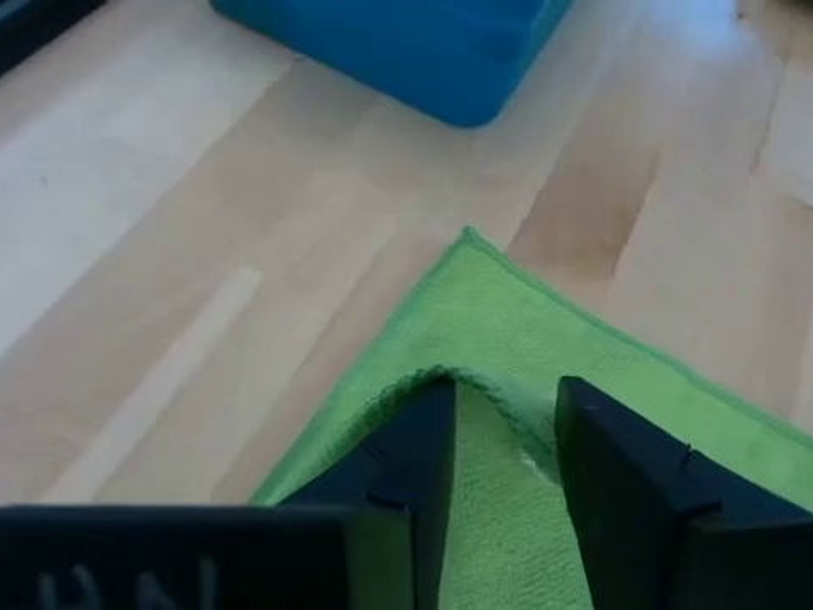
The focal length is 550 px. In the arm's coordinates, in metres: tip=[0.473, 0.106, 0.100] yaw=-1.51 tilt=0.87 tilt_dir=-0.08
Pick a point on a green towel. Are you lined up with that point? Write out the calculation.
Green towel: pixel (481, 327)
Where the gripper would land, going straight down: (445, 499)
Gap right in the image ≈ 0.014 m
Gap up in the image ≈ 0.068 m
Image right, in the arm's axes = (cos(yaw), sin(yaw)) = (cos(-1.51), sin(-1.51)) = (0.061, -0.998)
Image up, in the arm's axes = (-sin(yaw), cos(yaw)) = (0.998, 0.061)
Move = gap right · image right + gap up · image up = 0.014 · (0.061, -0.998) + 0.068 · (0.998, 0.061) = (0.069, -0.010) m
Target = tip + move = (0.473, 0.106) + (0.069, -0.010) = (0.542, 0.096) m
Distance to move = √(0.069² + (-0.010)²) = 0.070 m
Lined up (within 0.02 m)? 0.070 ≥ 0.02, so no
